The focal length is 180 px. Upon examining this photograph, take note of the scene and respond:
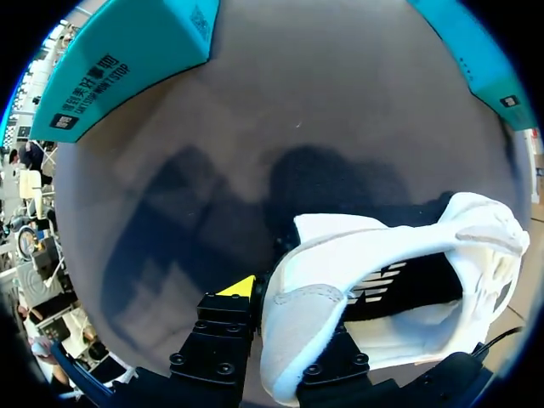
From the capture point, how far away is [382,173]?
5.36 inches

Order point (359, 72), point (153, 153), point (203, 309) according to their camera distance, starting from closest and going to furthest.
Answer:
point (203, 309)
point (359, 72)
point (153, 153)

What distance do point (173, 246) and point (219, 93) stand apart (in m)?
0.163

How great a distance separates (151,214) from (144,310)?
0.163m

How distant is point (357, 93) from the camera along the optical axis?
0.130 m

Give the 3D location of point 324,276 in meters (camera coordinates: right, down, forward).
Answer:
(0.023, 0.029, 0.070)

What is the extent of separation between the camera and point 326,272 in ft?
0.232

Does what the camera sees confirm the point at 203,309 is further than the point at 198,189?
No

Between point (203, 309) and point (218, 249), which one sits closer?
point (203, 309)

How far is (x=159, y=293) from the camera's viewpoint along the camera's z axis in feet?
0.587

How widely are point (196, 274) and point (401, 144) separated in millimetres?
243

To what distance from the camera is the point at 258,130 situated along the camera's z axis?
0.476ft

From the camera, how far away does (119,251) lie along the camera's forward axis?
7.19 inches

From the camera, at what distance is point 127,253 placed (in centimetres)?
18.0

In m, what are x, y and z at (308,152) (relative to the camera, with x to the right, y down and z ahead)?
(0.032, -0.046, 0.142)

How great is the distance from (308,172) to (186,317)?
21.8cm

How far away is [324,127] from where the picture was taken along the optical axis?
0.454ft

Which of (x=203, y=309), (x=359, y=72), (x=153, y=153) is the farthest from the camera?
(x=153, y=153)

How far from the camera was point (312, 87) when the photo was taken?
135mm

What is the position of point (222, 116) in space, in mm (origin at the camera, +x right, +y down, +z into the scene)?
(-45, -86, 147)

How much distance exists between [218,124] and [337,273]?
0.497 feet

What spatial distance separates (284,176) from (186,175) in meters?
0.092
